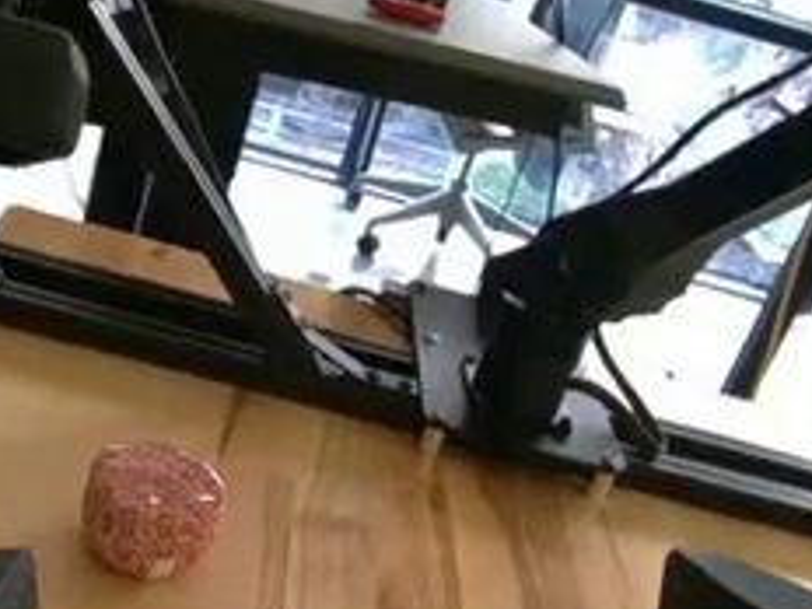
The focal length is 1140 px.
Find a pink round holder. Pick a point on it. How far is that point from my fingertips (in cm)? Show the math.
Where the fingertips would meet: pixel (373, 589), depth ≈ 10.9 cm
Pink round holder: pixel (155, 509), depth ≈ 49.2 cm
Ahead = object depth - fingertip depth = 49.2 - 10.9 = 38.3 cm
Right of the fingertips ≈ -5.7 cm
Down from the fingertips ≈ 3.1 cm
Distance = sqrt(ahead^2 + right^2 + down^2) = sqrt(38.3^2 + (-5.7)^2 + 3.1^2) = 38.8 cm
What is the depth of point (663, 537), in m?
0.660
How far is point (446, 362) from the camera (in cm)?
73.6
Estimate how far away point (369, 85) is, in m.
1.038
